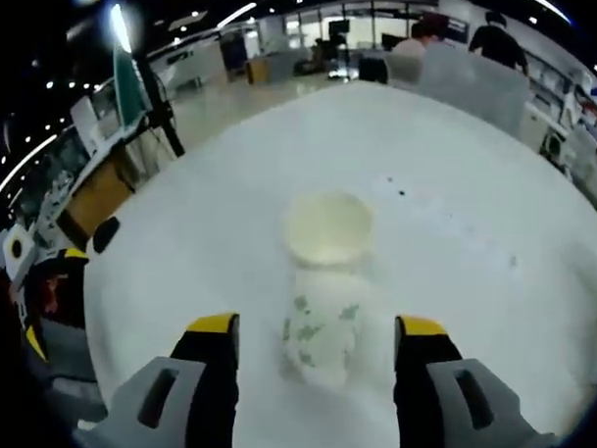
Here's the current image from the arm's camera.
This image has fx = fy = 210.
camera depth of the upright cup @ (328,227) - 15.3 centimeters
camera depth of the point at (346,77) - 374.8 centimeters
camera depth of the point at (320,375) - 11.3 centimeters
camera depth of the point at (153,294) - 22.7 centimeters
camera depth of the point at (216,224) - 28.9 centimeters
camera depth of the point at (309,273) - 14.5 centimeters
